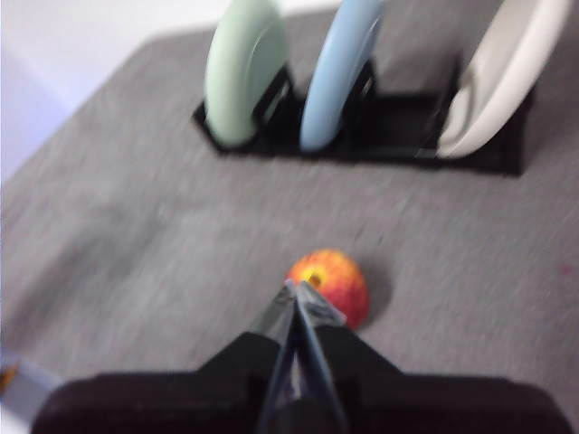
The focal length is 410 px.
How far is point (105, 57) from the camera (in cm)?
109.4
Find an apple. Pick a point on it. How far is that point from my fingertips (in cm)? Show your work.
Where the fingertips would meet: at (296, 294), depth ≈ 13.4 cm
Apple: at (330, 282), depth ≈ 33.7 cm
Forward = object depth - fingertip depth = 33.7 - 13.4 = 20.3 cm
Right of the fingertips ≈ 2.8 cm
Down from the fingertips ≈ 3.0 cm
Distance = √(forward² + right² + down²) = √(20.3² + 2.8² + 3.0²) = 20.7 cm
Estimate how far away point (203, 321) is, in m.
0.437
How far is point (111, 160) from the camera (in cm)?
71.8
